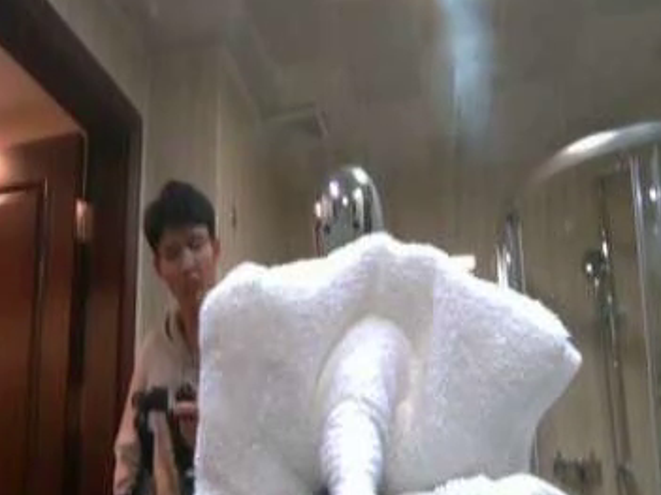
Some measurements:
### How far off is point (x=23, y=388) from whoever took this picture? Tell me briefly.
Point (x=23, y=388) sits 147.2cm from the camera.

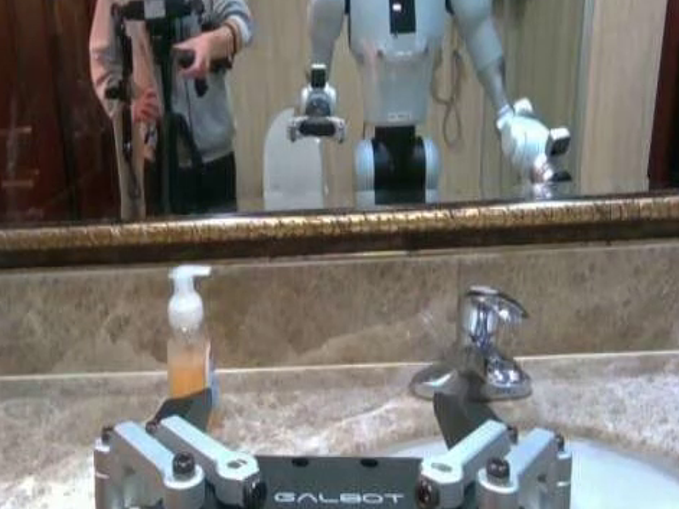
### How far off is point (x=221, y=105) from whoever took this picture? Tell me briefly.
Point (x=221, y=105) sits 119.3cm from the camera.

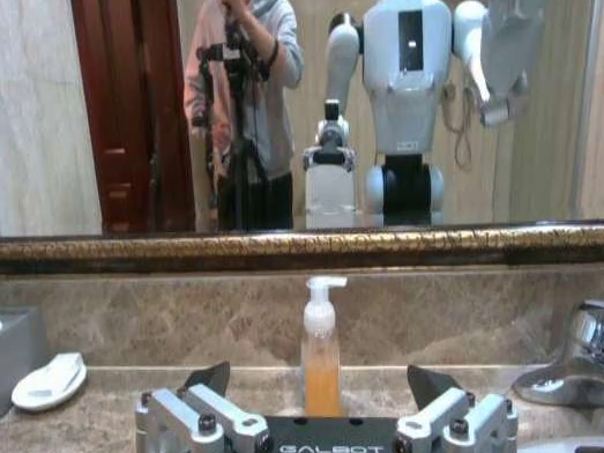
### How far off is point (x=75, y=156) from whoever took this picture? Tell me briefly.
Point (x=75, y=156) sits 83.6cm from the camera.

